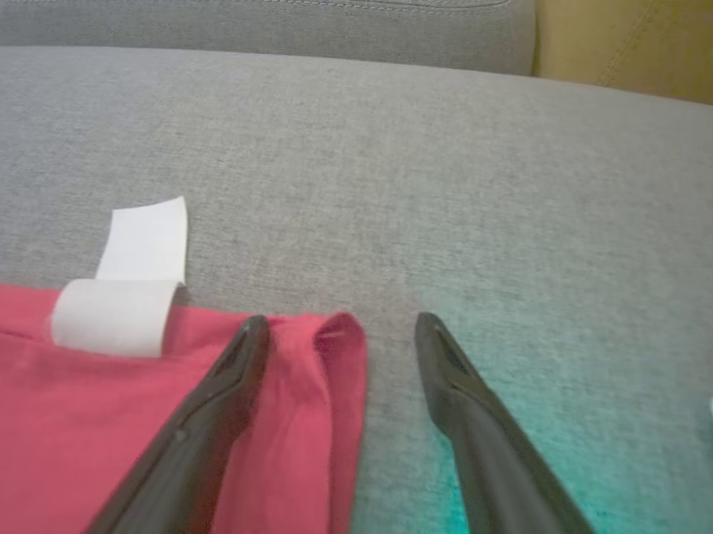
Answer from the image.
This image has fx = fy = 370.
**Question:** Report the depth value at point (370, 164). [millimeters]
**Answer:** Point (370, 164) is at a depth of 141 millimeters.

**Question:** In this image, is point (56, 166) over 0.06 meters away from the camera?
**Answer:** yes

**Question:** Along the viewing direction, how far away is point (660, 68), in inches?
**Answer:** Point (660, 68) sits 10.9 inches from the camera.

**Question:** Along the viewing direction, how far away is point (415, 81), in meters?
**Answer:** The depth of point (415, 81) is 0.182 meters.

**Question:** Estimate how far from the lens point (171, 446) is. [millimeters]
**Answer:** Point (171, 446) has a depth from the camera of 63 millimeters.

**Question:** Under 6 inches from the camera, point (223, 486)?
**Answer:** yes

